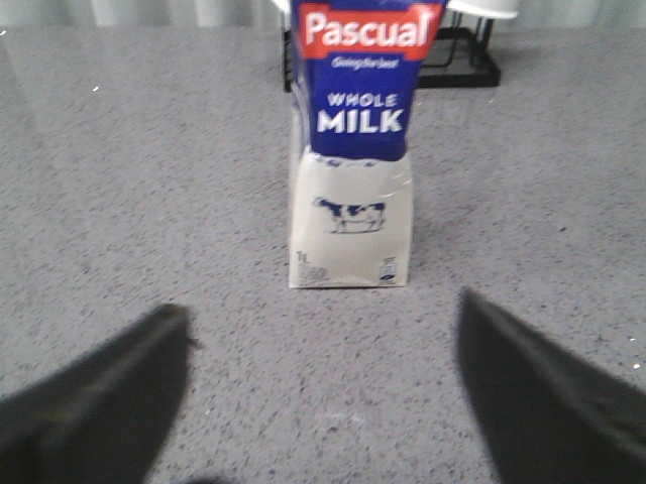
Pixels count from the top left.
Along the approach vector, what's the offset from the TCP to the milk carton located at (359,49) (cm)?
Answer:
~11.6 cm
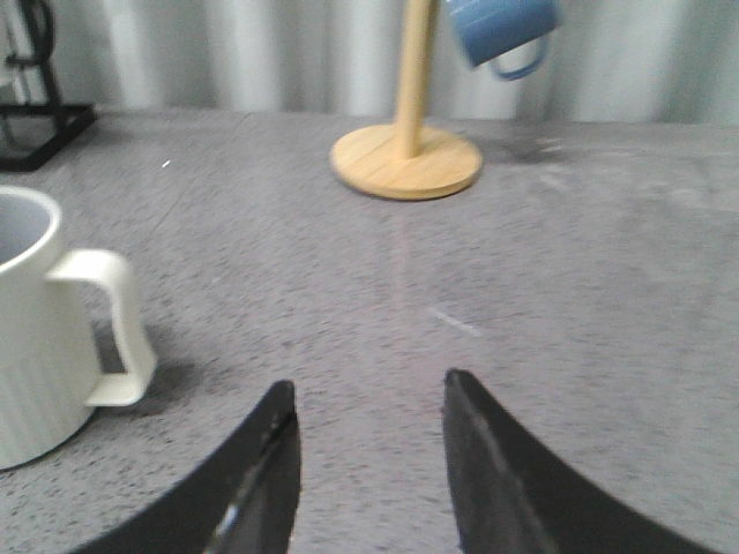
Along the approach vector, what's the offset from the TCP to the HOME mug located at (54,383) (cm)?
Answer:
~10.0 cm
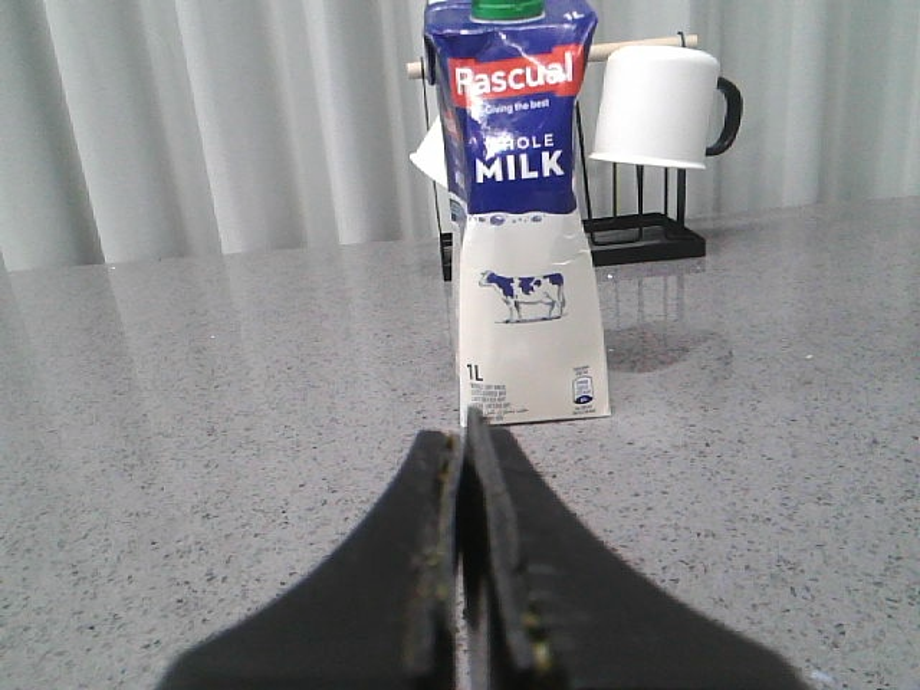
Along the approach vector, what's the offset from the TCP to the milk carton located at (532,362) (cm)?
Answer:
~21.1 cm
